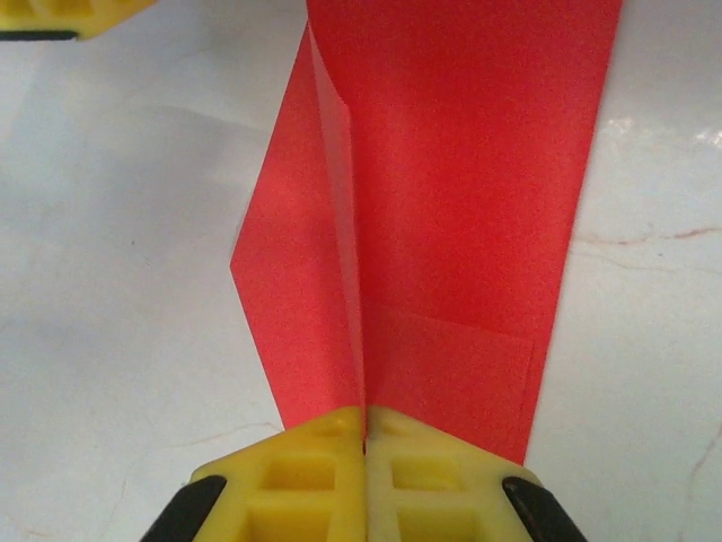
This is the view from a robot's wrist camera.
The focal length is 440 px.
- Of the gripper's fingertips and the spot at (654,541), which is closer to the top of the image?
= the gripper's fingertips
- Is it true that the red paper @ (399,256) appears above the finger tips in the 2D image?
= yes
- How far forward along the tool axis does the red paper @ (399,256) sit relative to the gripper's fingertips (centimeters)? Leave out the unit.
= 3.6
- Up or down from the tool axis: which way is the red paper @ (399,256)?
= up
